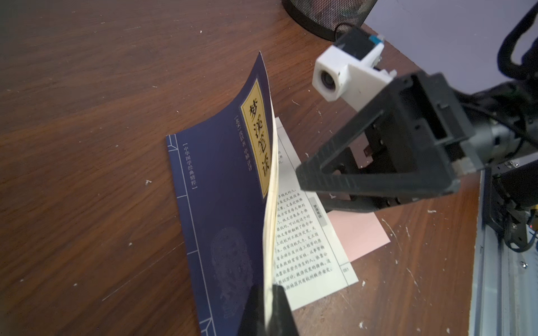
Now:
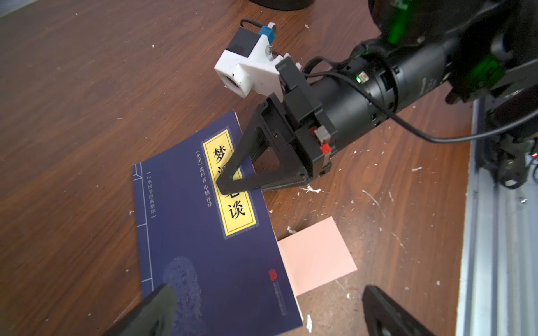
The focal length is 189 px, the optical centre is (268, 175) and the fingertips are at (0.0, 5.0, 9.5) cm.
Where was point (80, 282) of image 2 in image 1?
[73, 244]
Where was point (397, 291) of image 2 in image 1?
[408, 331]
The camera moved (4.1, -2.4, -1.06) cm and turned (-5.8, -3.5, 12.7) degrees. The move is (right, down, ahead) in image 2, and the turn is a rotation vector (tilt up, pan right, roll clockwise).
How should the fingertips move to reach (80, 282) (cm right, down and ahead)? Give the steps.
Same point in image 1: (73, 244)
Lens distortion: small
Corrected for the turn = (73, 244) rotated by (5.8, 3.5, -12.7) degrees = (118, 256)
Shift in x = 118 - 80 = 38 px
Pixels from centre = 118 - 268 = -150 px
Depth = (focal length * move right - pixels from centre * move ahead) / shift = (189 * 4.1 - (-150) * (-1.06)) / 38 = (774.9 - 159) / 38 = 615.9 / 38 = 16.2 cm
Right of the camera ≈ -16.3 cm
Down from the camera ≈ 8.6 cm
Offset = (right, down, depth) - fingertips = (-16.3, 8.6, 16.2) - (0.0, 5.0, 9.5) = (-16.3, 3.6, 6.7) cm
Between the fingers? no
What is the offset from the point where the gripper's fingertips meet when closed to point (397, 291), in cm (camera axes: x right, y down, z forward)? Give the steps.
Same point in image 1: (408, 331)
Lens distortion: small
Corrected for the turn = (408, 331) rotated by (5.8, 3.5, -12.7) degrees = (445, 274)
Shift in x = 445 - 397 = 48 px
Pixels from centre = 445 - 268 = 177 px
Depth = (focal length * move right - pixels from centre * move ahead) / shift = (189 * 4.1 - 177 * (-1.06)) / 48 = (774.9 - (-187.62)) / 48 = 962.52 / 48 = 20.1 cm
Right of the camera ≈ 13.7 cm
Down from the camera ≈ 11.6 cm
Offset = (right, down, depth) - fingertips = (13.7, 11.6, 20.1) - (0.0, 5.0, 9.5) = (13.7, 6.6, 10.6) cm
Between the fingers? no
